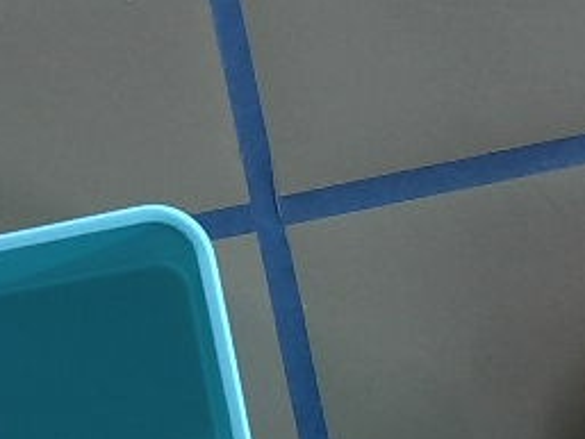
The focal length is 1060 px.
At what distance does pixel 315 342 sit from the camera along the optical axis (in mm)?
356

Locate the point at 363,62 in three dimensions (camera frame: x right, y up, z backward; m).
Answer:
(0.023, 0.052, -0.364)

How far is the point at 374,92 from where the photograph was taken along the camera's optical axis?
0.364m

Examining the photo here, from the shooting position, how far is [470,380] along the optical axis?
1.178 feet

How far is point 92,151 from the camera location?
35.6cm

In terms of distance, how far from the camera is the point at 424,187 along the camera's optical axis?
14.28 inches

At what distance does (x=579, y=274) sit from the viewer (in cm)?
36.4

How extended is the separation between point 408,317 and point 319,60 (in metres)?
0.091

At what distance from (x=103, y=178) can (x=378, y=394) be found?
0.387ft

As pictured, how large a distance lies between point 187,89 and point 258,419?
0.114 meters

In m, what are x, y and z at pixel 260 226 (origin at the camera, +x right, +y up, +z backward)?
(-0.011, -0.002, -0.358)

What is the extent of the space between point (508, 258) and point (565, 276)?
2.0cm

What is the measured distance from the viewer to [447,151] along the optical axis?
1.194 ft

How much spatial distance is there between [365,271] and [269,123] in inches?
2.33

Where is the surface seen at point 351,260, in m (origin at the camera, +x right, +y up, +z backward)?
(0.020, -0.014, -0.359)

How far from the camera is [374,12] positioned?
366mm

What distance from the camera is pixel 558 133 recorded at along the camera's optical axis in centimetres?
36.7

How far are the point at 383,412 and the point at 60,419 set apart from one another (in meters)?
0.109
